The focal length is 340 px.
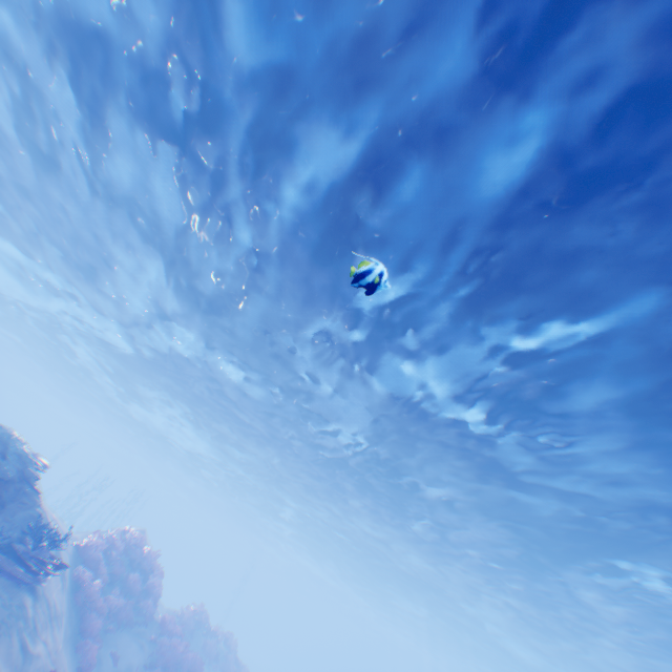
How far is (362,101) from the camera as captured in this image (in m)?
7.38

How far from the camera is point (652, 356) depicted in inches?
322

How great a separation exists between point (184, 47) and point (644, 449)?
16866 mm

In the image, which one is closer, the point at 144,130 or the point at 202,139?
the point at 202,139

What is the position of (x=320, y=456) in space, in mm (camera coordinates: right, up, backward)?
(-974, -7687, -21484)

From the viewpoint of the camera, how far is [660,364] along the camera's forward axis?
8219 millimetres

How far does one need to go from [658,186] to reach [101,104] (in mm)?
14904

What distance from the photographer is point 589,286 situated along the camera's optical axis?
7.78 metres

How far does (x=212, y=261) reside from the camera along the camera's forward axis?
44.1 ft

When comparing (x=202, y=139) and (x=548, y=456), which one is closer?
(x=202, y=139)

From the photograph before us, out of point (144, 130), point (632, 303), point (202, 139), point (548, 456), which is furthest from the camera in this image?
point (548, 456)

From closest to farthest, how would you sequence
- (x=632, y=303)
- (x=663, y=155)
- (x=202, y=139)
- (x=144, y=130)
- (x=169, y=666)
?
(x=663, y=155), (x=632, y=303), (x=202, y=139), (x=144, y=130), (x=169, y=666)

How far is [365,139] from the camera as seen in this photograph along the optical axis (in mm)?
7863

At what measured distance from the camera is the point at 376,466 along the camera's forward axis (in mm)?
18891

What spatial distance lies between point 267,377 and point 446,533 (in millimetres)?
14692

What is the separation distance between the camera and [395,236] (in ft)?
30.0

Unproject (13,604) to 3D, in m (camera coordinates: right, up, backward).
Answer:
(-7.78, -6.46, -8.09)

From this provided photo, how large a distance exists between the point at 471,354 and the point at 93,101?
14.5 m

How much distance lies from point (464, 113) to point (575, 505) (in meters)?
14.6

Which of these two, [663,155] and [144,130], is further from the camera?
[144,130]

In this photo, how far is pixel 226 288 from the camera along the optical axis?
46.5ft

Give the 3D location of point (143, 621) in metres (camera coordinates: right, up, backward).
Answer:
(-8.15, -12.06, -14.21)

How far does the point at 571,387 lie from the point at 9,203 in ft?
88.4
